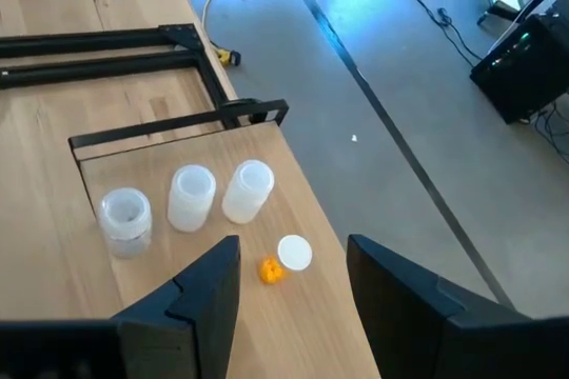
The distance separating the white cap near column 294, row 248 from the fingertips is 137 mm.
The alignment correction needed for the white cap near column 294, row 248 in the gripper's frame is 9 mm right and 70 mm down.
